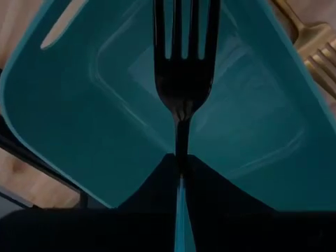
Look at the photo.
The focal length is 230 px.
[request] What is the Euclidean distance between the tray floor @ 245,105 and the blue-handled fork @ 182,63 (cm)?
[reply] 10.3 cm
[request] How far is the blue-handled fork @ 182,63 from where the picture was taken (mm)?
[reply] 96 mm
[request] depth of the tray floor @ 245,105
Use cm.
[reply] 18.2 cm
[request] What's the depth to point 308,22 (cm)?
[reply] 14.6 cm
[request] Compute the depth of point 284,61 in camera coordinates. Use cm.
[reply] 15.1 cm
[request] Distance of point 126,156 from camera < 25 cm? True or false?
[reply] True
